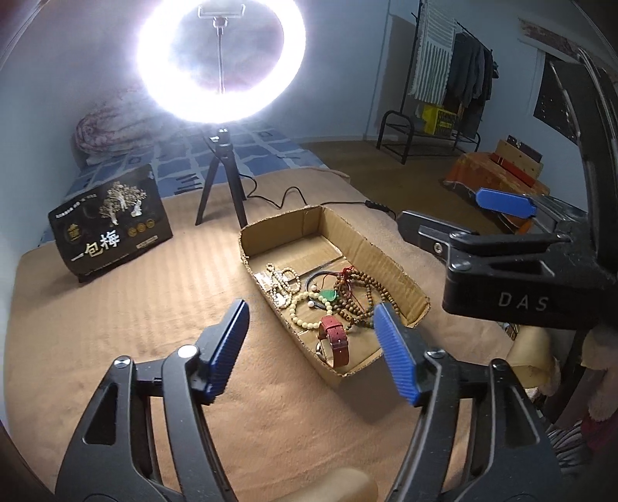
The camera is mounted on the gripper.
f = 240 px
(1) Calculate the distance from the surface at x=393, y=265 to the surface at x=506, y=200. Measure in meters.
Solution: 0.206 m.
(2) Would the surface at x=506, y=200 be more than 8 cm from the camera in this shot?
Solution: Yes.
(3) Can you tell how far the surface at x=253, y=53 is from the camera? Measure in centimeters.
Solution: 27.1 cm.
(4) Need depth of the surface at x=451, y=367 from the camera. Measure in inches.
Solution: 2.5 in.
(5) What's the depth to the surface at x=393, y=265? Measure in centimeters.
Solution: 33.4 cm.
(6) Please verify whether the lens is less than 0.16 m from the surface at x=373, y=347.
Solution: No.
